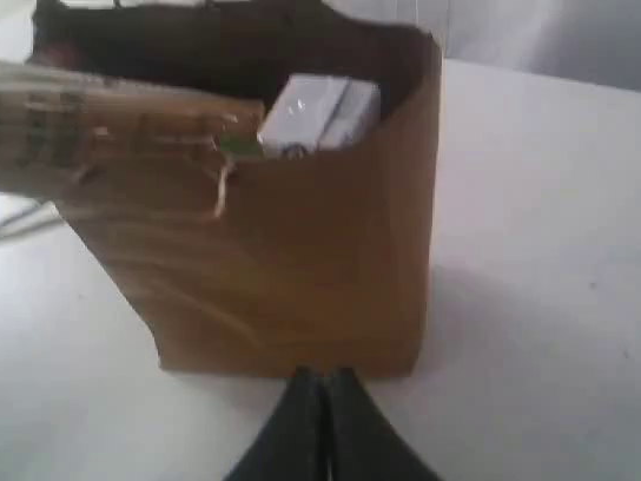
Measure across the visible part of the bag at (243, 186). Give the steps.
Physical span ≈ 17.1 cm
Endpoints: (88, 185), (433, 189)
Apparent span = √((433 − 88)² + (189 − 185)²) = 345 px
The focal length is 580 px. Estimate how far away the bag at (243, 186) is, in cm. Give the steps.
Depth = focal length × physical span ÷ apparent span = 580 × 17.1 ÷ 345 = 28.7 cm
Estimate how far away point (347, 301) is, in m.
0.340
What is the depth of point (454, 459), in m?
0.397
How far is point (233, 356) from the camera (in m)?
0.440
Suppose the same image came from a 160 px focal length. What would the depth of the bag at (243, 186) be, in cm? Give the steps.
Depth = focal length × physical span ÷ apparent span = 160 × 17.1 ÷ 345 = 7.9 cm
